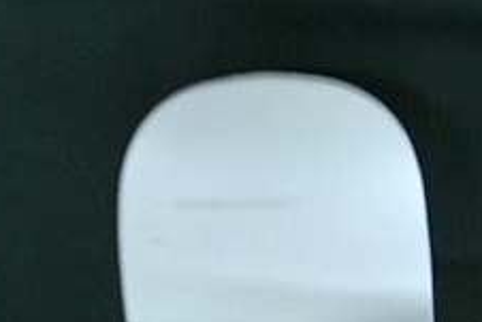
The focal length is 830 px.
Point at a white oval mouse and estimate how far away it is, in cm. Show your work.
Pixel: (274, 207)
Opposite edges: (126, 315), (431, 303)
Apparent span = sqrt((431 - 126)^2 + (315 - 303)^2) = 305 px
Real span: about 5.9 cm
Depth = focal length * real span / apparent span = 830 * 5.9 / 305 = 16.1 cm
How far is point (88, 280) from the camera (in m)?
0.182
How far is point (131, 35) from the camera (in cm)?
16.0
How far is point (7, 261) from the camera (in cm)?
18.2
